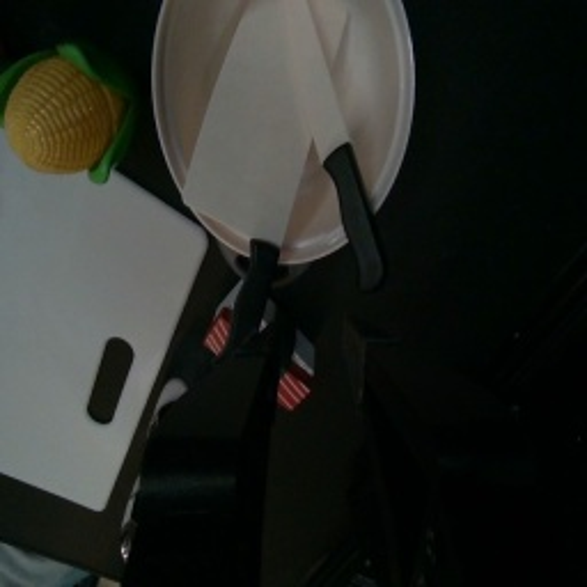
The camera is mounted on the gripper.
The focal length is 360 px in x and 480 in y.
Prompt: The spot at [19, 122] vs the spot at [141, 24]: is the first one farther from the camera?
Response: No

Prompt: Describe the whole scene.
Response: A dark surface holds a white board with a handle hole on the left and a pale oval dish at the top. Two utensils with black handles rest in the dish, and a yellow and green object shaped like corn sits at the upper left. Dark gripper parts reach in from the bottom, near some items with red and white stripes.

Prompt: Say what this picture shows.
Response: A dimly lit view of a pale oval dish holding black-handled utensils, next to a white board and a yellow and green corn-shaped object, with a dark gripper below.

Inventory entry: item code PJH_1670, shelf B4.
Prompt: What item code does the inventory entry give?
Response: PJH_1670

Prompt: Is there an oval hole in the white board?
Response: Yes, there is.

